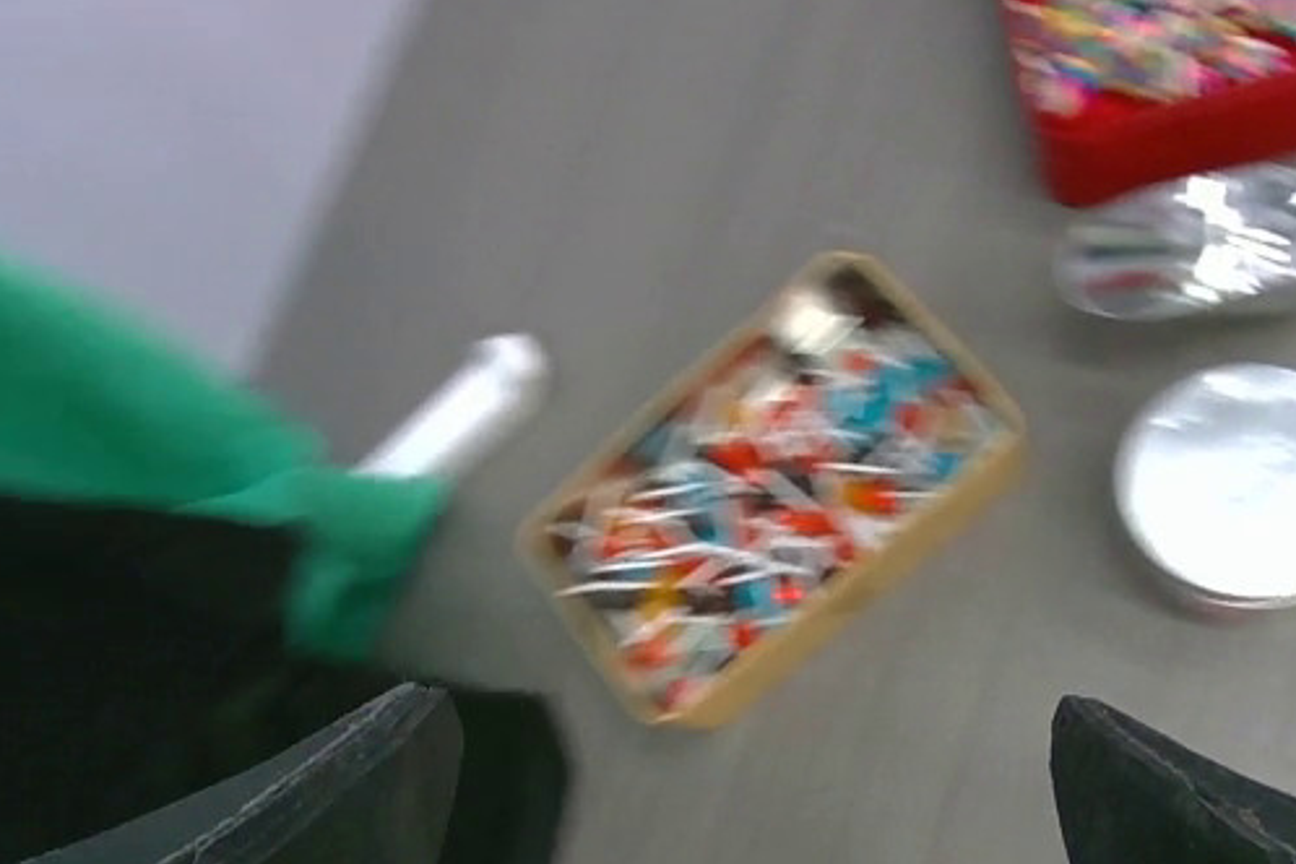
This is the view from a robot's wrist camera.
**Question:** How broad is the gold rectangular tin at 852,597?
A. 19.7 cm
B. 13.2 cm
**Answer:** B

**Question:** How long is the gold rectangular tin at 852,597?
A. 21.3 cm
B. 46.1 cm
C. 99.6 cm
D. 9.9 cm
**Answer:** A

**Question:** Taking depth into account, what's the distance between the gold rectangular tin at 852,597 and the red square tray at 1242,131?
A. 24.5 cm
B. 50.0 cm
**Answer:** A

